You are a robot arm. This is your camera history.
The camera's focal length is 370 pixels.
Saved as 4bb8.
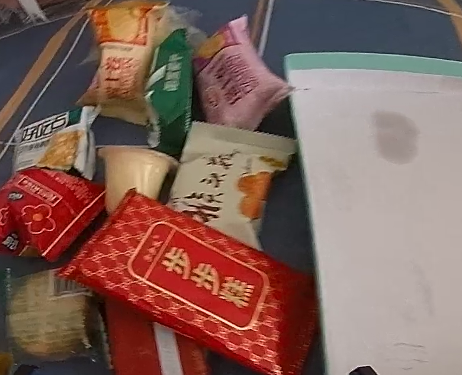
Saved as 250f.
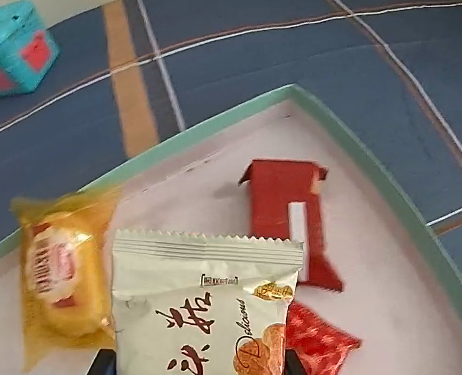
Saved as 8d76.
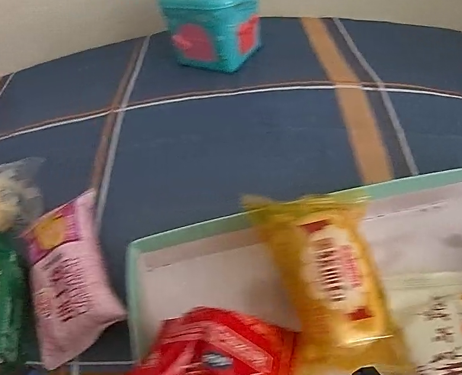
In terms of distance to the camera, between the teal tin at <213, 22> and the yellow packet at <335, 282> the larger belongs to the teal tin.
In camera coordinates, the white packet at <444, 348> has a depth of 0.149 m.
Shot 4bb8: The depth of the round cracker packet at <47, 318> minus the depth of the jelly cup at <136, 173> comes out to -0.035 m.
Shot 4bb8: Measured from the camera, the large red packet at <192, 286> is 0.149 m away.
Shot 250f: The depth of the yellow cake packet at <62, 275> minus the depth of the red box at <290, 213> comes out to -0.026 m.
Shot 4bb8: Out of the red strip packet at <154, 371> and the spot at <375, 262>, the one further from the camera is the spot at <375, 262>.
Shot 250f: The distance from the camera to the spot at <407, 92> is 0.272 m.
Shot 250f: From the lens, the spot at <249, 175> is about 0.218 m away.
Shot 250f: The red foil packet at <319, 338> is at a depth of 0.176 m.
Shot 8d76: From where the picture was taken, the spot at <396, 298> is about 0.183 m away.
